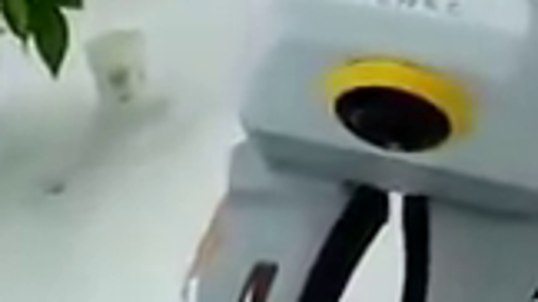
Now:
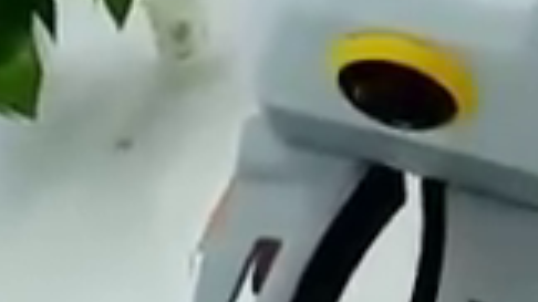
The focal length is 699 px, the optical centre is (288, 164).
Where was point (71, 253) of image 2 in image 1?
out of view
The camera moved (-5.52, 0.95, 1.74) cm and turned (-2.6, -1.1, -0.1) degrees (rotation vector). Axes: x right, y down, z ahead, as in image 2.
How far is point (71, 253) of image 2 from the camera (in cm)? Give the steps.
Same point in image 1: out of view, so can't triangulate
Depth by eye: about 46.5 cm
